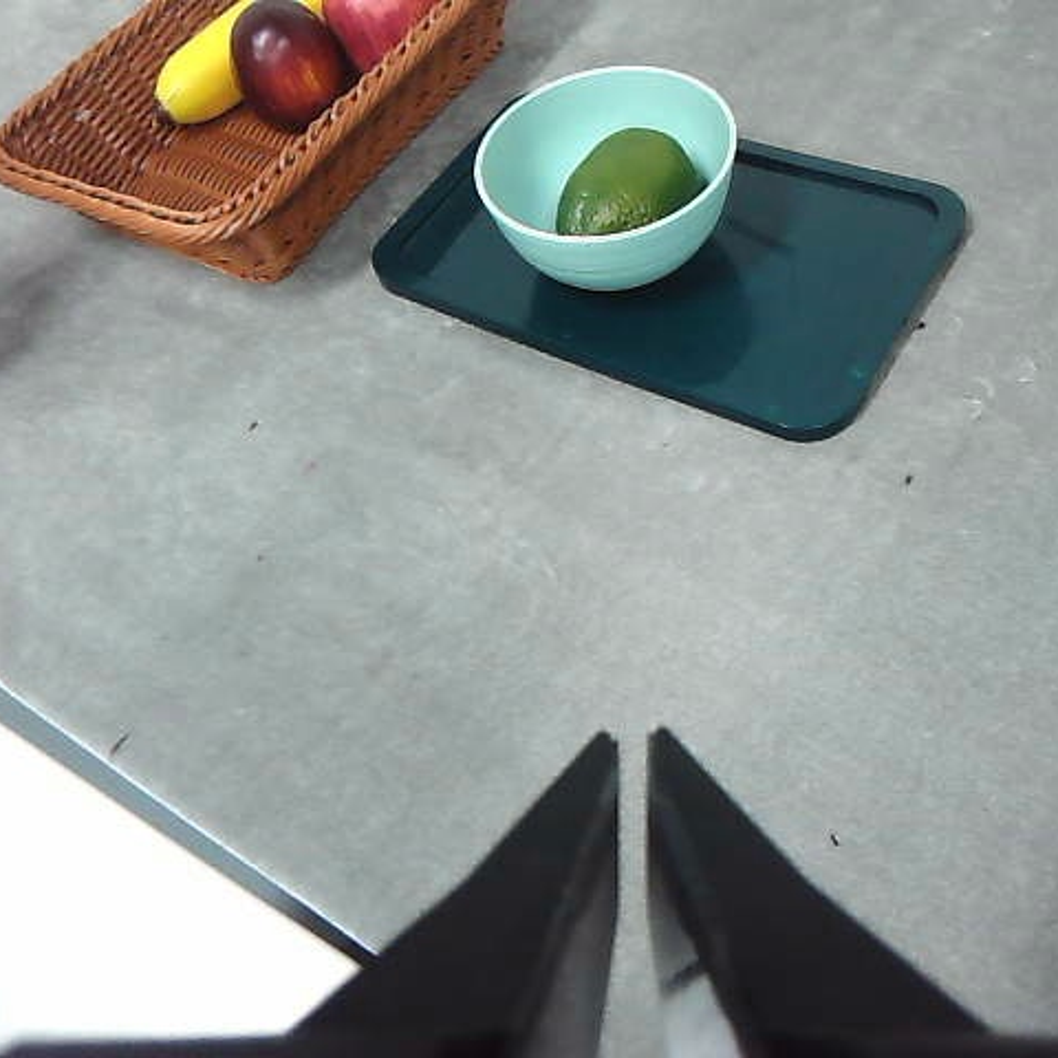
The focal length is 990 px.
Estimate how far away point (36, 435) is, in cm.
49.1
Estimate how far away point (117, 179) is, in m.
0.575
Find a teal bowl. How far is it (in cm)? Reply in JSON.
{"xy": [607, 245], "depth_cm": 42.6}
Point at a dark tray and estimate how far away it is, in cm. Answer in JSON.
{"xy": [832, 289], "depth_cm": 46.4}
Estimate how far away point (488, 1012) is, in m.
0.068
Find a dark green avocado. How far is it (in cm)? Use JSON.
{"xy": [627, 181], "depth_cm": 44.6}
